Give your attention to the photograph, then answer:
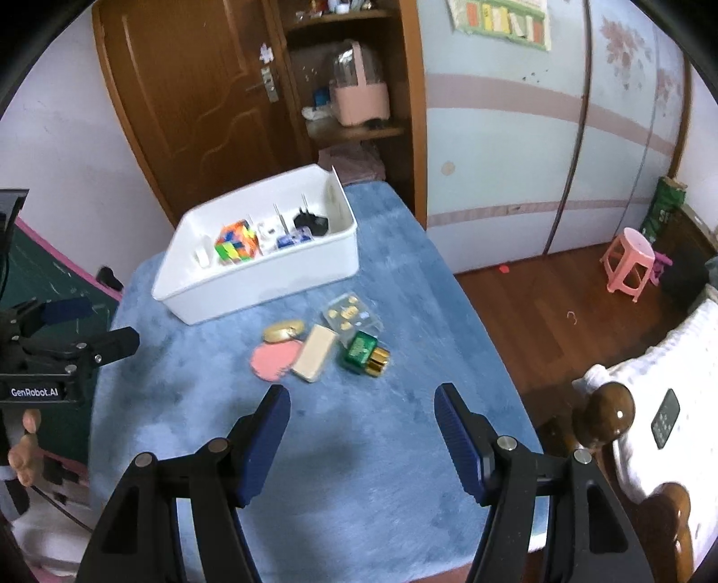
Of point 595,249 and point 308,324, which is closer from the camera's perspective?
point 308,324

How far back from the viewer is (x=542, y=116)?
0.620 m

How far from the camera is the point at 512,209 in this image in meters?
0.956

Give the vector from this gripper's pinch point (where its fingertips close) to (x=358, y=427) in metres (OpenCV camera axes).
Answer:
(-0.006, 0.073, 0.131)

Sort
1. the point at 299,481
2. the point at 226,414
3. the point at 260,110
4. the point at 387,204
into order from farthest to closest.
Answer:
the point at 260,110 → the point at 387,204 → the point at 226,414 → the point at 299,481

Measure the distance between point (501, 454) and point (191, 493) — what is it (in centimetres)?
8.6

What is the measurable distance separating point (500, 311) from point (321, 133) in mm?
971

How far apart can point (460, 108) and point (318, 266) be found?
70.1 centimetres

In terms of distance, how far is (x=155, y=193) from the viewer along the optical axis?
3.457ft

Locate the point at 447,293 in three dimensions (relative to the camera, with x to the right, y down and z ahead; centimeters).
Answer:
(10.8, -3.1, 34.2)

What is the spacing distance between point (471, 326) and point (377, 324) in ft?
0.367

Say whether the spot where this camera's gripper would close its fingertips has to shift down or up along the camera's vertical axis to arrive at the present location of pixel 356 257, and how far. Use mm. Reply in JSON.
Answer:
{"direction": "up", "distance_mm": 114}

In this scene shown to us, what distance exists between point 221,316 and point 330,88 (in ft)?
2.958

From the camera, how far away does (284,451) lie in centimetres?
25.1

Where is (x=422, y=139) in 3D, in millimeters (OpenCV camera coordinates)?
(171, -513, 668)

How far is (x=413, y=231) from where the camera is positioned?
0.421 meters

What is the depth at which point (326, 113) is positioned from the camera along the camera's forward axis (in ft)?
2.891

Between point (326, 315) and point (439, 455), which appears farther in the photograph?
point (326, 315)

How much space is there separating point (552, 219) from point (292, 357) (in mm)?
1317

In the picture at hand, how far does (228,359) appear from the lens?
32.6 centimetres

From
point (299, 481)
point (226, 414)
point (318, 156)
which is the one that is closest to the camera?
point (299, 481)

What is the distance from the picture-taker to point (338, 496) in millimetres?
220

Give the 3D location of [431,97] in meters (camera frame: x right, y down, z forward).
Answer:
(0.190, -0.613, 0.577)

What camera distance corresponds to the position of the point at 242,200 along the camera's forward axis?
45.4 centimetres

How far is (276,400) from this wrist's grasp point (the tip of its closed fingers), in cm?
4.7

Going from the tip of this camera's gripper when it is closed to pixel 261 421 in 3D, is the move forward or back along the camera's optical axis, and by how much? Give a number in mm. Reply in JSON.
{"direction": "back", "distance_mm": 45}

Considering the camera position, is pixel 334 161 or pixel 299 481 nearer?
pixel 299 481
